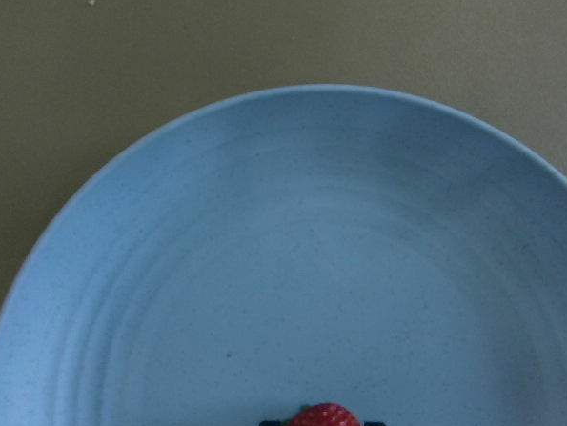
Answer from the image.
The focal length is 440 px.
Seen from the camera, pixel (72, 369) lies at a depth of 16.7 centimeters.
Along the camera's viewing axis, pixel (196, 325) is 17.2 centimeters out.
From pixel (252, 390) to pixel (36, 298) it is 8.6 centimeters.
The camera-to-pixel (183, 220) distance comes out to 17.6 centimeters.
